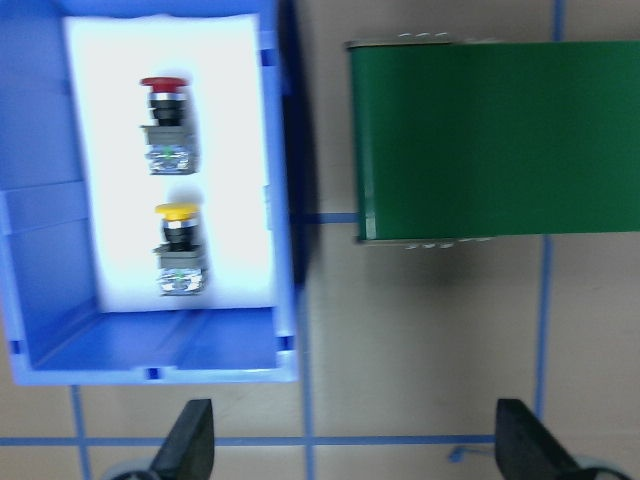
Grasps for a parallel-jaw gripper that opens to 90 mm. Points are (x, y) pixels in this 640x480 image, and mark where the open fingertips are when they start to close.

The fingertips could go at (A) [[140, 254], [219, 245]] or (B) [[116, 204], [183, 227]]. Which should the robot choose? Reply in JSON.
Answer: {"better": "A", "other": "finger_hits_object"}

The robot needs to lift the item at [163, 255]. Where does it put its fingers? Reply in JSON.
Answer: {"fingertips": [[145, 251], [214, 246]]}

